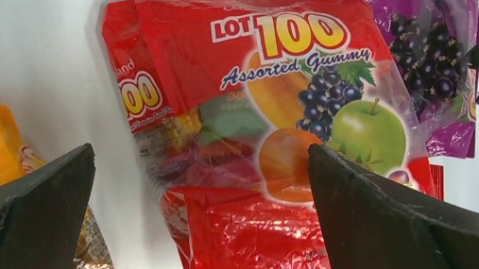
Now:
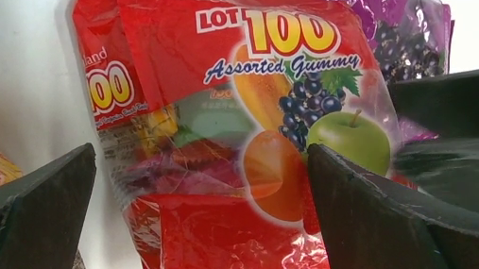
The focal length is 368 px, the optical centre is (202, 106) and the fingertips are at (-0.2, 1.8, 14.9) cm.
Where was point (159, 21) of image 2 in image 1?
[177, 33]
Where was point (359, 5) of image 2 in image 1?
out of view
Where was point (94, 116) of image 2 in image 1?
[128, 121]
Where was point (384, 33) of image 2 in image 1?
[402, 26]
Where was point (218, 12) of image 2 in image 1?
[231, 22]
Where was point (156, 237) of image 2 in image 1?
[186, 225]
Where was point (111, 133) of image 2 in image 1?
[144, 135]
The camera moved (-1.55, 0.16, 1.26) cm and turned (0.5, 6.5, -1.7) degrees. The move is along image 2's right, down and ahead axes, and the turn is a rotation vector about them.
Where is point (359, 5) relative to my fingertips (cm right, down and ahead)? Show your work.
Match in image 1: out of view, so can't triangulate
Estimated depth ≈ 22.4 cm
Right of the camera = (x - centre x) · depth / focal length = (359 - 202) · 22.4 / 368 = 9.6 cm
Down from the camera = (y - centre y) · depth / focal length = (5 - 106) · 22.4 / 368 = -6.1 cm
Offset = (right, down, depth) - fingertips = (9.6, -6.1, 22.4) - (-0.2, 1.8, 14.9) = (9.8, -7.9, 7.5) cm
Between the fingers? no
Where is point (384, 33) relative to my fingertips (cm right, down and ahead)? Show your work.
Match in image 1: (402, 26)
Lens distortion: small
With the camera's turn undone = (402, 26) rotated by (-0.5, -6.5, 1.7) degrees = (353, 39)
Parallax in x = 353 - 384 = -31 px
Pixels from centre = 353 - 202 = 151 px
Depth = (focal length · move right - pixels from centre · move ahead) / parallax = (368 · (-1.55) - 151 · 1.26) / (-31) = (-570.4 - 190.26) / (-31) = -760.66 / (-31) = 24.5 cm
Right of the camera ≈ 12.3 cm
Down from the camera ≈ -4.9 cm
Offset = (right, down, depth) - fingertips = (12.3, -4.9, 24.5) - (-0.2, 1.8, 14.9) = (12.5, -6.7, 9.6) cm
Between the fingers? no
